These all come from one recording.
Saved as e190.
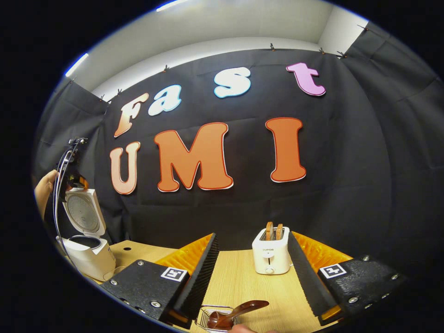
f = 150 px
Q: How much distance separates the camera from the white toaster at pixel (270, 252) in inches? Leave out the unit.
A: 14.5
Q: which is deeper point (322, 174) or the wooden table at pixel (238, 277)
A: point (322, 174)
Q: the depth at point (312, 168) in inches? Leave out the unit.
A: 21.7
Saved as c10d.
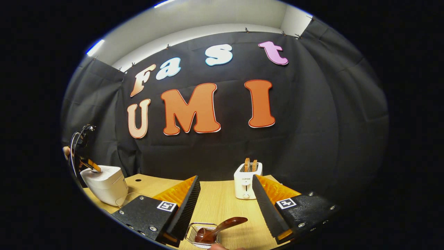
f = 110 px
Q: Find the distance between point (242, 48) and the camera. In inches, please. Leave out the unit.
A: 23.3
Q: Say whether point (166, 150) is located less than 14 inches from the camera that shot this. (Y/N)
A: N
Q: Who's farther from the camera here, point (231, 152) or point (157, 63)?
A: point (157, 63)
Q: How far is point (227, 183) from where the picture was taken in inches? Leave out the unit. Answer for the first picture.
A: 23.8
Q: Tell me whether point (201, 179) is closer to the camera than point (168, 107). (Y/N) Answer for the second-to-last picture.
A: Y
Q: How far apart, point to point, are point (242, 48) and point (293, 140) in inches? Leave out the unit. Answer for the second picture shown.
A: 30.8
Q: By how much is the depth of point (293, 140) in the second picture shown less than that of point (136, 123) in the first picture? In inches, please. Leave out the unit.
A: 8.3
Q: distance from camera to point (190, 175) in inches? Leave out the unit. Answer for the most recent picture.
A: 26.4
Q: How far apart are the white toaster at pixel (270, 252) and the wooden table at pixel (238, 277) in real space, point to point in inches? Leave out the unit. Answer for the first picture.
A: 7.4
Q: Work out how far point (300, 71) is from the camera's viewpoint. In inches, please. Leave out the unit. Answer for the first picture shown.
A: 22.8
